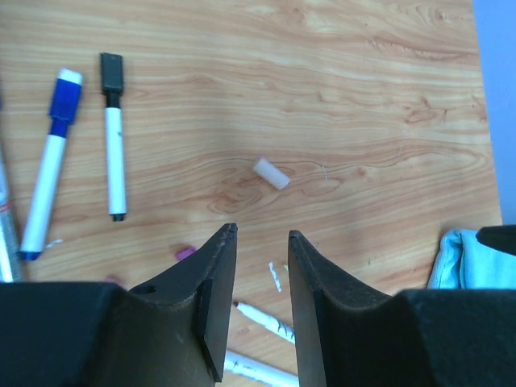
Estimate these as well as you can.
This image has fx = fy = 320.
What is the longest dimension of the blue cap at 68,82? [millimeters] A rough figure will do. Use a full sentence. The actual length of the blue cap at 68,82 is close to 39 mm.
